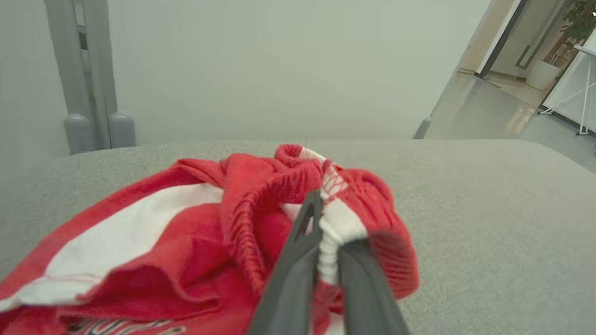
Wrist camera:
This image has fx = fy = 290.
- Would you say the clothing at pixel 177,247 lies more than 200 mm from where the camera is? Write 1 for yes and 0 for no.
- 0
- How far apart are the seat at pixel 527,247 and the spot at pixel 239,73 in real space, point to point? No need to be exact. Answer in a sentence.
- The straight-line distance between the seat at pixel 527,247 and the spot at pixel 239,73 is 561 mm.
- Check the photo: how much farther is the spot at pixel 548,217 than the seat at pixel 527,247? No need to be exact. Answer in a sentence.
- Along the optical axis, the spot at pixel 548,217 is offset behind the seat at pixel 527,247 by 70 mm.
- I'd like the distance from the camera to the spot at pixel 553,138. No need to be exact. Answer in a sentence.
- The distance from the camera to the spot at pixel 553,138 comes out to 2122 mm.
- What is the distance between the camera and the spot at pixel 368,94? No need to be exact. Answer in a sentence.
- The estimated depth of the spot at pixel 368,94 from the camera is 800 mm.
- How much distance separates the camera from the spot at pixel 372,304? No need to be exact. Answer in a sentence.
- From where the picture was taken, the spot at pixel 372,304 is about 61 mm away.
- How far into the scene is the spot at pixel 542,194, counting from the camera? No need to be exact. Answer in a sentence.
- The spot at pixel 542,194 lies at roughly 413 mm from the camera.
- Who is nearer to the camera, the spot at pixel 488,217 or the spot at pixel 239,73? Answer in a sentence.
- Between the spot at pixel 488,217 and the spot at pixel 239,73, the one closer to the camera is the spot at pixel 488,217.
